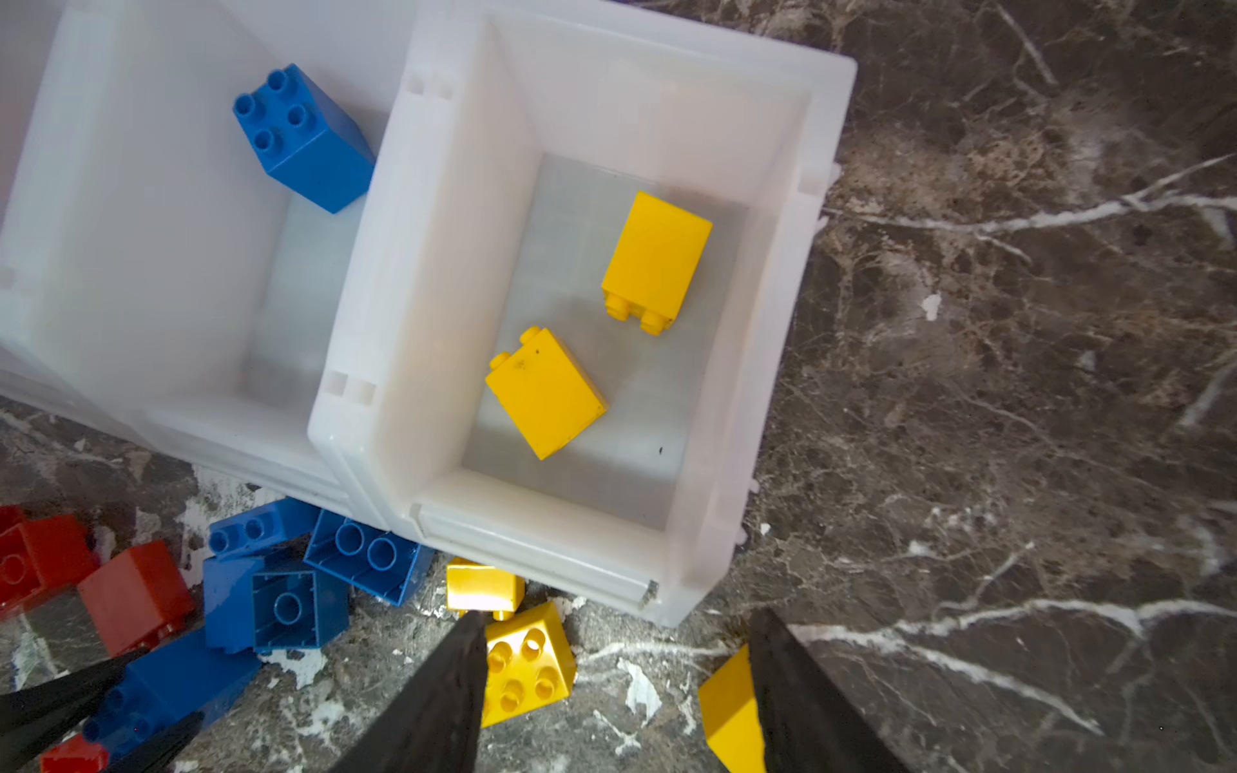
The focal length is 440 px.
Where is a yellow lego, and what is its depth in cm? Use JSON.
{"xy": [663, 237], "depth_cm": 16.9}
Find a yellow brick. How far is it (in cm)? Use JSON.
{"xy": [530, 658], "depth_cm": 18.3}
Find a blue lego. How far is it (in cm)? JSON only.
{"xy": [306, 140], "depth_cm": 17.4}
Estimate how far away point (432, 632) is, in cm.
20.9
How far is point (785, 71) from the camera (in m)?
0.123
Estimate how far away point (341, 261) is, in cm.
21.4
